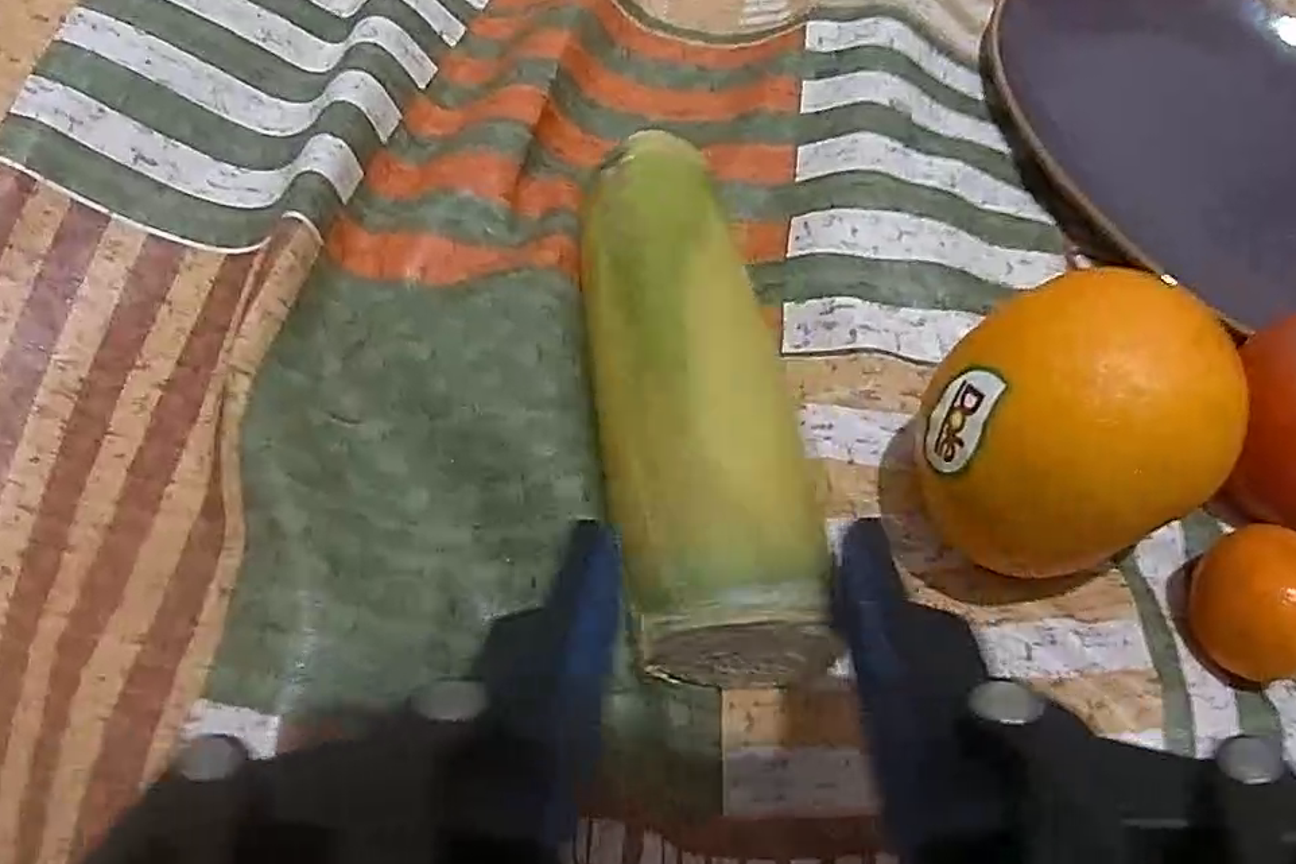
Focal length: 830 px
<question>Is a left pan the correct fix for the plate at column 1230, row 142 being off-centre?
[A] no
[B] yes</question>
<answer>A</answer>
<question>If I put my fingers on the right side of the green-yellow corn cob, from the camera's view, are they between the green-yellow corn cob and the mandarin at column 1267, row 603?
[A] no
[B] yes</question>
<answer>B</answer>
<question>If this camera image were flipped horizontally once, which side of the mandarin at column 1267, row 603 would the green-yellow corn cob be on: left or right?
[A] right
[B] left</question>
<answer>A</answer>
